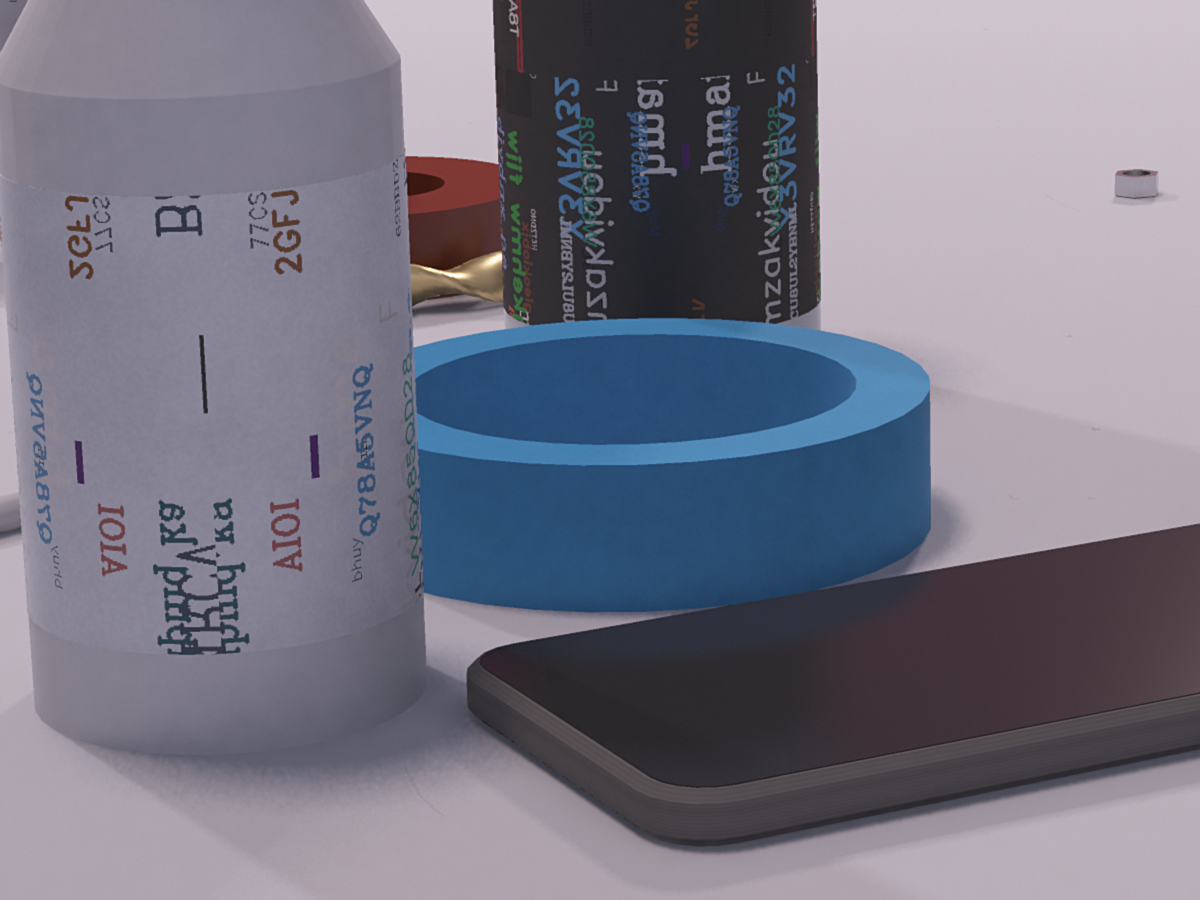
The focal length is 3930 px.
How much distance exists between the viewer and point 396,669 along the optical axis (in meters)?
0.571

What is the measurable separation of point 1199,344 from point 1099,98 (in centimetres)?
28.2

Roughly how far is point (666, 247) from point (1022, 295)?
123 millimetres

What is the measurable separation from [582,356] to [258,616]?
155mm

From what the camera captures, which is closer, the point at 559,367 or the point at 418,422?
the point at 418,422

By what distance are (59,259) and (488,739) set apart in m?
0.091

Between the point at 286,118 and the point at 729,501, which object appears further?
the point at 729,501

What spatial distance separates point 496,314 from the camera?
823mm

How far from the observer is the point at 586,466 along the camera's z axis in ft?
2.010

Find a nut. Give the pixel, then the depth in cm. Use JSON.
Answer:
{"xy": [1136, 183], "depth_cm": 91.9}

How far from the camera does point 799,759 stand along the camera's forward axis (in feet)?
1.722

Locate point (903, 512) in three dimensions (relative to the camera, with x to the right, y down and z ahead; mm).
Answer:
(49, 10, 641)

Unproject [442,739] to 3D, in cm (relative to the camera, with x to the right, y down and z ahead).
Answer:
(-2.3, 4.1, 56.2)

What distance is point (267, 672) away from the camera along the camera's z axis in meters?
0.557

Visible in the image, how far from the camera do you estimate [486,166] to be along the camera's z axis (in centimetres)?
88.1

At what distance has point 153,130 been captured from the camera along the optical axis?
0.535 m

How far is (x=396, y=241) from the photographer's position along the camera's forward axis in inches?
22.06

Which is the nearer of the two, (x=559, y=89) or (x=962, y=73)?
(x=559, y=89)
